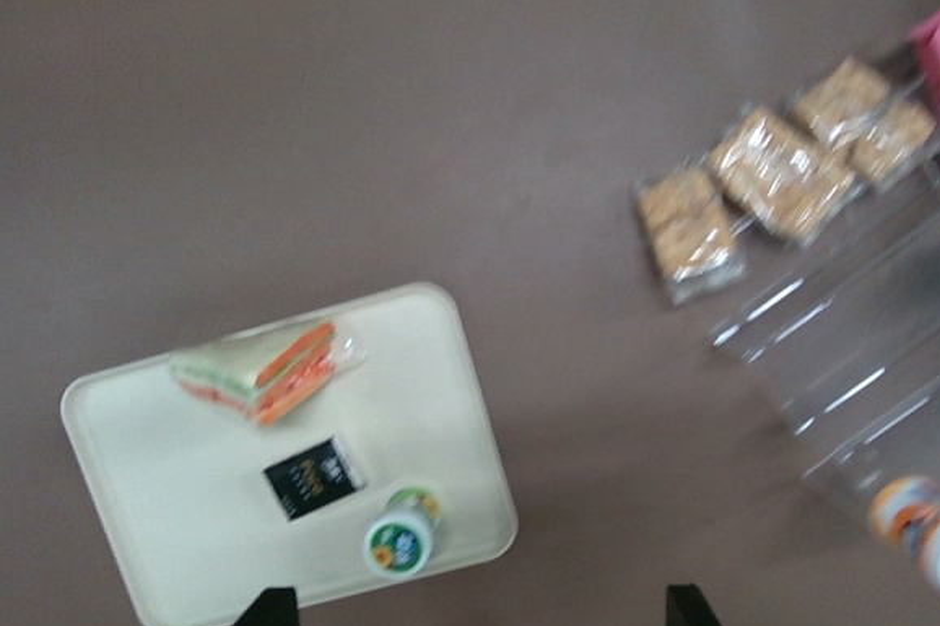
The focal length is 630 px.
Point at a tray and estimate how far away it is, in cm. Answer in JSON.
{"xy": [161, 522], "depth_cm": 60.0}
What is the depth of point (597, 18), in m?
0.54
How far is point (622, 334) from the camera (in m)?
0.57
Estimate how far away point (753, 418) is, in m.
0.58
